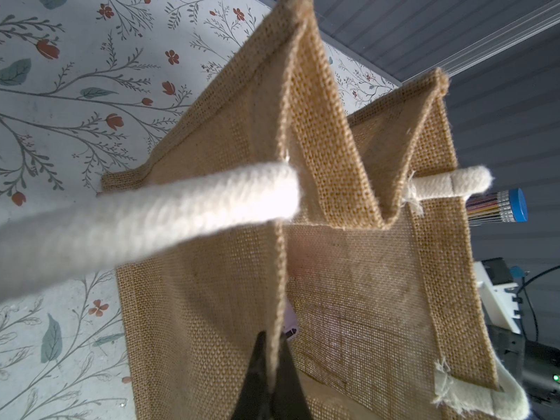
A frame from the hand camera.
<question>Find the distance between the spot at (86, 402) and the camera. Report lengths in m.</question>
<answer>I'd say 0.196 m.</answer>
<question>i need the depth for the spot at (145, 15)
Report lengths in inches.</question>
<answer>It's roughly 10.5 in from the lens.</answer>
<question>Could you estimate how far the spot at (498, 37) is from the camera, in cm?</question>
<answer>Estimated at 58.5 cm.</answer>
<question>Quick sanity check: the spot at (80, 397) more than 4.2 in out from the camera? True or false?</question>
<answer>True.</answer>
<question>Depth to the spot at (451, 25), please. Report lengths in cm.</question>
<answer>It's 55.3 cm away.</answer>
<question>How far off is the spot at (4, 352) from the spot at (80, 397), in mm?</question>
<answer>They're about 67 mm apart.</answer>
